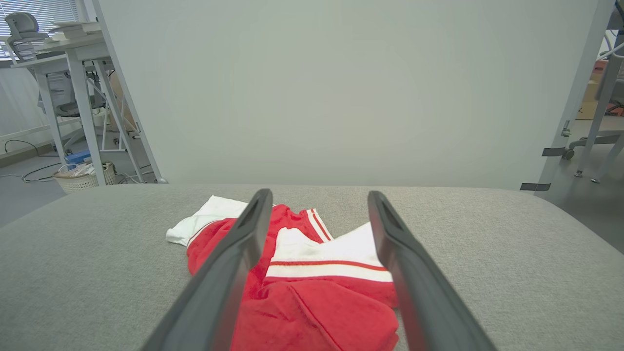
Question: Report the depth value at the spot at x=165, y=210. [m] Digits only.
Answer: 0.429

Question: Which object, the spot at x=531, y=302 or the spot at x=529, y=116, has more distance to the camera?
Answer: spot at x=529, y=116

Question: How far does the spot at x=484, y=103 sit from the spot at x=335, y=56 (m)? Digits only.
Answer: 0.355

Question: Need the closer of the spot at x=59, y=29 and the spot at x=50, y=306 to the camera.
Answer: spot at x=50, y=306

Question: How far into the scene is the spot at x=335, y=56, counting from the camera (m)? Digits only.
Answer: 0.565

